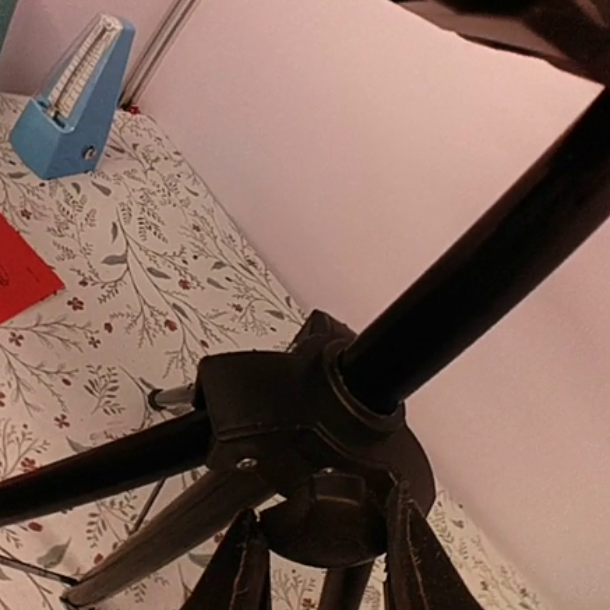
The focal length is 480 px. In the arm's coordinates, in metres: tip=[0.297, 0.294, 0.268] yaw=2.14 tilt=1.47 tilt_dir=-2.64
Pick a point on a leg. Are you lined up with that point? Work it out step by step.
Leg: at (170, 447)
Going straight down, the gripper lands at: (326, 524)
Gap right in the image ~ -0.035 m
Gap up in the image ~ 0.010 m
Image right, in the arm's axes = (cos(yaw), sin(yaw)) = (cos(2.14), sin(2.14)) = (-0.539, 0.842)
Image up, in the arm's axes = (-sin(yaw), cos(yaw)) = (-0.842, -0.539)
Move = gap right * image right + gap up * image up = -0.035 * (-0.539, 0.842) + 0.010 * (-0.842, -0.539) = (0.010, -0.035) m
Target = tip + move = (0.297, 0.294) + (0.010, -0.035) = (0.307, 0.259) m
Distance to move = sqrt(0.010**2 + (-0.035)**2) = 0.036 m
Lined up (within 0.02 m)? 0.036 >= 0.02, so no
